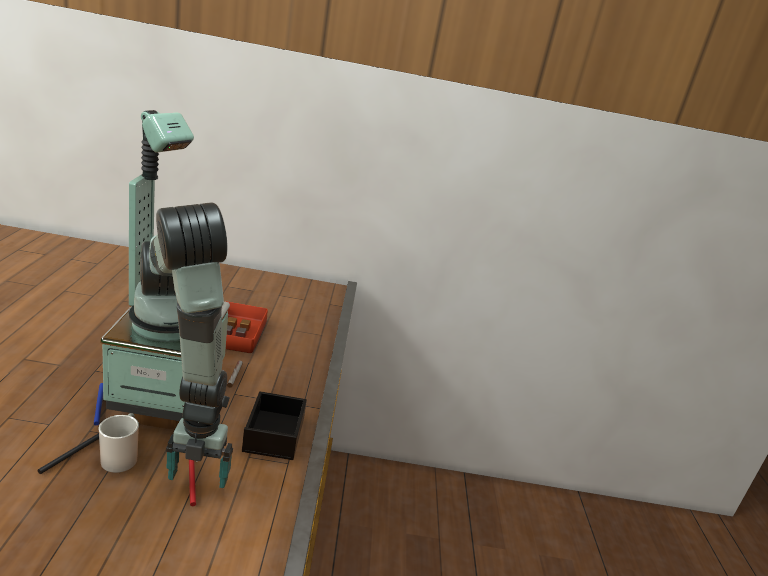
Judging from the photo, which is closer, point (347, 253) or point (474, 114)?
point (474, 114)

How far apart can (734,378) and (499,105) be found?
57.91 inches

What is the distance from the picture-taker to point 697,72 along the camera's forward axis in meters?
1.983

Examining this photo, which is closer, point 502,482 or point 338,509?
point 338,509

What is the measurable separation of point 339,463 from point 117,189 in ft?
4.632

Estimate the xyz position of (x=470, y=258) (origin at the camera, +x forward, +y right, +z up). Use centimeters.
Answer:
(228.0, 32.3, 11.0)

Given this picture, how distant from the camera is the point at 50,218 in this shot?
7.459 feet

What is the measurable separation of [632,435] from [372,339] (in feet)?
3.893

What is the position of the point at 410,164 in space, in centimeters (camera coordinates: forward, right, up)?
(214.1, 9.3, 43.3)

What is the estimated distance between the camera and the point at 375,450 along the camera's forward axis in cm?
267.1

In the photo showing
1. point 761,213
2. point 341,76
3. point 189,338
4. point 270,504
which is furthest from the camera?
point 761,213

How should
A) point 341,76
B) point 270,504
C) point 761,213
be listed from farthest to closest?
point 761,213 → point 341,76 → point 270,504

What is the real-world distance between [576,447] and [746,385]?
71.8 centimetres

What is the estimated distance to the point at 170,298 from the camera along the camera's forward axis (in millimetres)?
1309

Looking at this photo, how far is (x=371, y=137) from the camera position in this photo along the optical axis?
210.7cm

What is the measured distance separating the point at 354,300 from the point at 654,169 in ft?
3.860

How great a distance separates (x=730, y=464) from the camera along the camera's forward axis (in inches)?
103.70

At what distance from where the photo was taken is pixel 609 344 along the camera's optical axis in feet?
7.909

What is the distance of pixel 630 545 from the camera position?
8.144 ft

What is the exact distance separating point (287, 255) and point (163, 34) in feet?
2.782

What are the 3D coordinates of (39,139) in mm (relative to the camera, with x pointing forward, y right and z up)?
(2151, -1214, 523)

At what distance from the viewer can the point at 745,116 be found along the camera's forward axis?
2034mm
